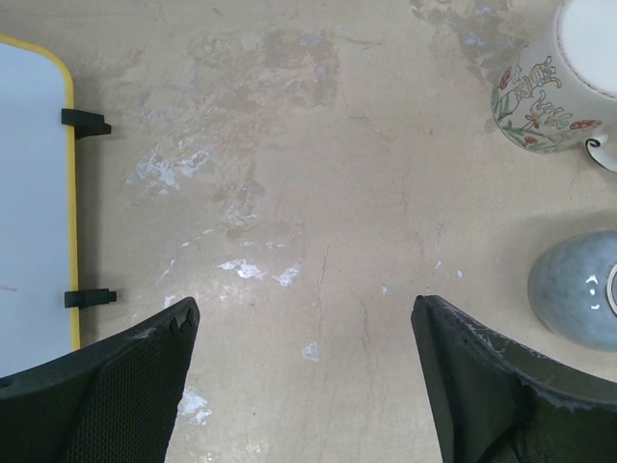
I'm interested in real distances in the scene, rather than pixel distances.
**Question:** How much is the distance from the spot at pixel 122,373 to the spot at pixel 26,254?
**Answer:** It's about 28.6 cm.

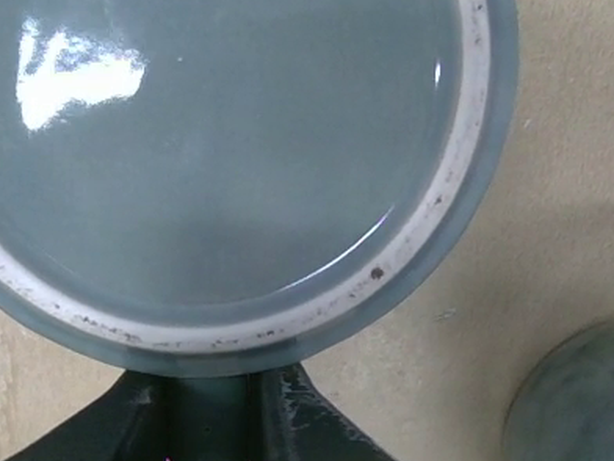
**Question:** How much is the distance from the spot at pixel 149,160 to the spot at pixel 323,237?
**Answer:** It's about 3.0 cm.

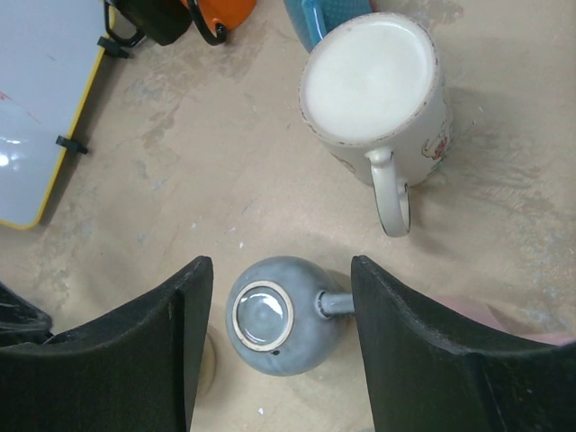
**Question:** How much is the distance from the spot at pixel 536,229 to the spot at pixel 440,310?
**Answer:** It's about 26.1 cm.

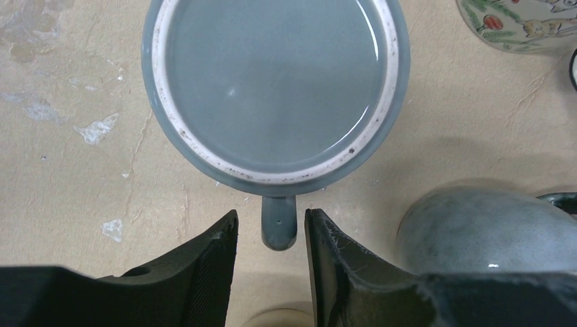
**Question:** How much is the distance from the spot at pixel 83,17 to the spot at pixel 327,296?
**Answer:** It's about 21.4 cm.

